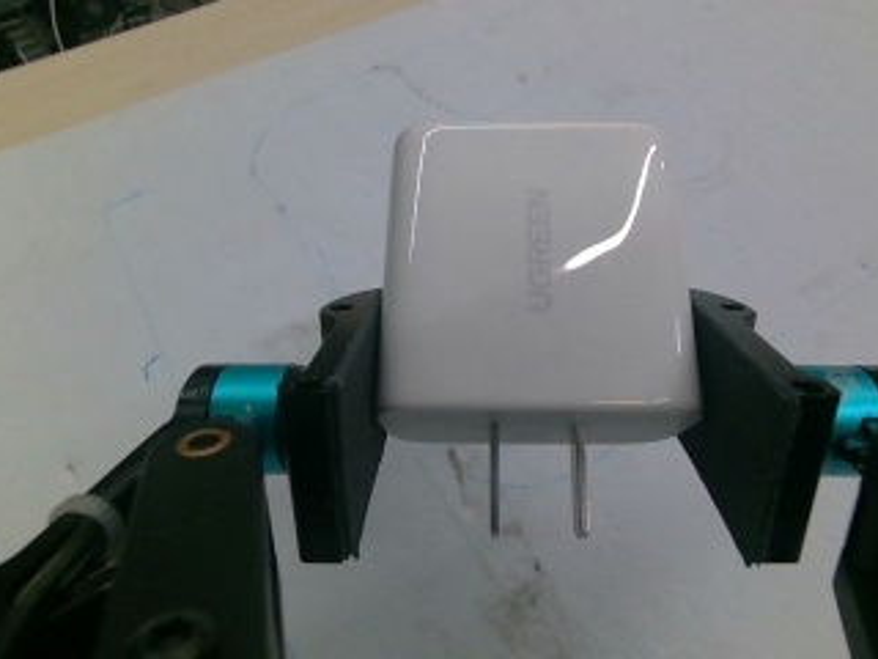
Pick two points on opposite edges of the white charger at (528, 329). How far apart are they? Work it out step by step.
Real size ≈ 4.8 cm
Opposite edges: (382, 329), (690, 329)
Apparent size = 690 - 382 = 308 px
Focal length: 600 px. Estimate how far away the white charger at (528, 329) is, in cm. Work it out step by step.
Depth = focal length · real size / apparent size = 600 · 4.8 / 308 = 9.4 cm
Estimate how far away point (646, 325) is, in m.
0.092
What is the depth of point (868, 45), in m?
0.257
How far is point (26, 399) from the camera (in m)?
0.174
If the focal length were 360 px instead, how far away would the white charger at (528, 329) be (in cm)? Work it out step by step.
Depth = focal length · real size / apparent size = 360 · 4.8 / 308 = 5.6 cm
